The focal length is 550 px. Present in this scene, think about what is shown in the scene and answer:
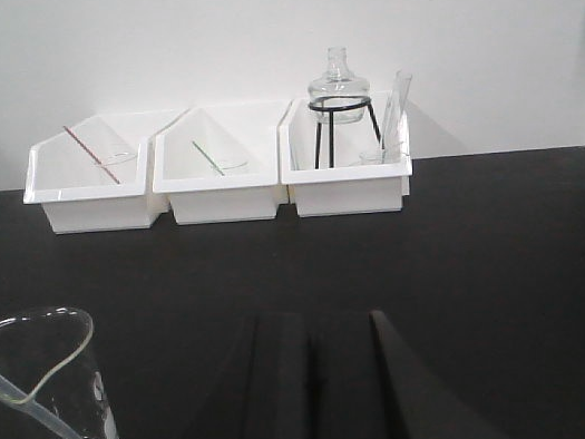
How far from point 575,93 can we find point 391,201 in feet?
1.180

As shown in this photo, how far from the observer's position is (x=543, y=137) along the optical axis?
81.4 centimetres

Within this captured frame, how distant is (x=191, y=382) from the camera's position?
1.308 feet

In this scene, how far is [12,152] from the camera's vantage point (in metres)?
0.898

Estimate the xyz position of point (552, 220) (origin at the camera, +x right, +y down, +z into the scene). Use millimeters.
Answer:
(280, 1, 587)

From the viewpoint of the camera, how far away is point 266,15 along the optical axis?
2.560 feet

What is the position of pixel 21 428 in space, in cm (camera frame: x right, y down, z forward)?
(-13.3, 10.3, 28.1)

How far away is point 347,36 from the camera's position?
2.566 feet

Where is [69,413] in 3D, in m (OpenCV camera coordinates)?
(-0.116, 0.101, 0.296)

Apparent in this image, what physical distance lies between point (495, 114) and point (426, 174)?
150mm

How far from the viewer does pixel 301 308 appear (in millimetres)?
477

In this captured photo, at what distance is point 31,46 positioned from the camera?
82.8cm

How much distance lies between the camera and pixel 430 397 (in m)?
0.084

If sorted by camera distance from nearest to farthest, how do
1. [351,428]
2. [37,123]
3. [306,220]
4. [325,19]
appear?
[351,428]
[306,220]
[325,19]
[37,123]

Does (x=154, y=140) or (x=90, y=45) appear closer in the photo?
(x=154, y=140)

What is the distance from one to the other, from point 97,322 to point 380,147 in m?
0.400

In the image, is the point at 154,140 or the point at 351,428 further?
the point at 154,140

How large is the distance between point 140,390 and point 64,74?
60.7 cm

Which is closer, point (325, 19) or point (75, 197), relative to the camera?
point (75, 197)

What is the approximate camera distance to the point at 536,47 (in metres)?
0.764

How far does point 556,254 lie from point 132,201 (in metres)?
0.477

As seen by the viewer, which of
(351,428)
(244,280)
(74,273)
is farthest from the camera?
(74,273)

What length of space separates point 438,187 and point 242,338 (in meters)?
0.650
